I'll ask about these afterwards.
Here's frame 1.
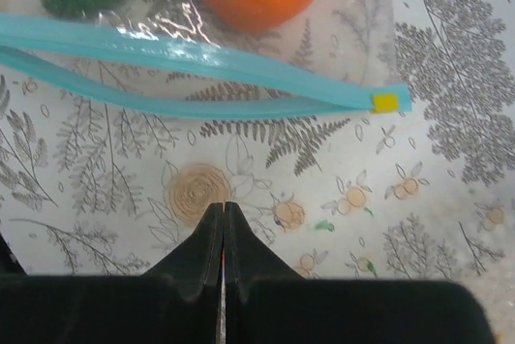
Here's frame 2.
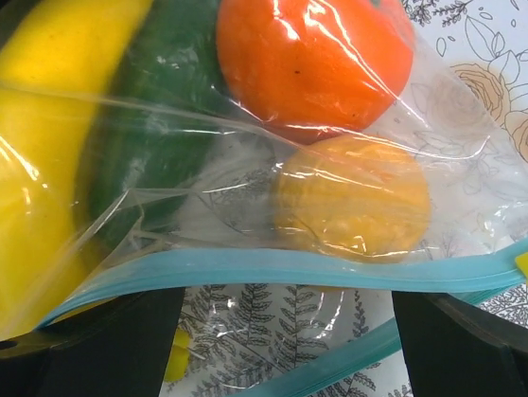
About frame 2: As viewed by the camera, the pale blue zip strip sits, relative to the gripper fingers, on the left.
